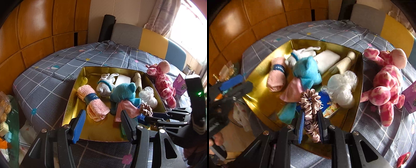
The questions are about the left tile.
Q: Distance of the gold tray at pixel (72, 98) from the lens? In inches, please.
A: 8.3 in.
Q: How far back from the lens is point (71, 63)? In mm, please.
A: 423 mm.
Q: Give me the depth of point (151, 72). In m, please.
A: 0.282 m.
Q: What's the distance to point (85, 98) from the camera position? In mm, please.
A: 223 mm.
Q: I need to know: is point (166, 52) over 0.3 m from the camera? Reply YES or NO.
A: YES.
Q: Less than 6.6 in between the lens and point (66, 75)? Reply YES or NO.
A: NO.
